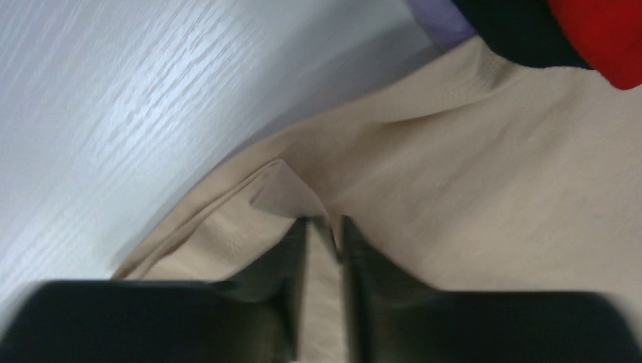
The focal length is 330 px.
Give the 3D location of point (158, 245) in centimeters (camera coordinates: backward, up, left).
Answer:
(-16.5, -3.2, 8.2)

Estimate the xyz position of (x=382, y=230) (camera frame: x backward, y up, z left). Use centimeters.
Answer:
(-18.5, -2.8, -3.5)

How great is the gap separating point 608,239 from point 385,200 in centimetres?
17.5

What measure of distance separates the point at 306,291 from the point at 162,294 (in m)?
0.169

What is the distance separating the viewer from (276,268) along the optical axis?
0.283 ft

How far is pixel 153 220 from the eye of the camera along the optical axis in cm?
16.5

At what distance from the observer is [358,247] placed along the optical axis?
0.337 feet

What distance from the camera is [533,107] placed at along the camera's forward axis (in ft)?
0.552

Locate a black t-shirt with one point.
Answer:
(516, 30)

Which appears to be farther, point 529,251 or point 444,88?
point 529,251

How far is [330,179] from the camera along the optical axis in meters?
0.164

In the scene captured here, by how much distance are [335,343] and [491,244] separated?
12.1cm

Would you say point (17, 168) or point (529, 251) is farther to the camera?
point (529, 251)

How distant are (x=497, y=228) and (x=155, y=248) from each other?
197mm

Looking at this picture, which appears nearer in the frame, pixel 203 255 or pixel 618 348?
pixel 618 348

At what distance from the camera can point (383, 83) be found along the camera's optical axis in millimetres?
152

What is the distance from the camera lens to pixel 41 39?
126 millimetres

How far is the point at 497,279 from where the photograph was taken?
22.3 centimetres
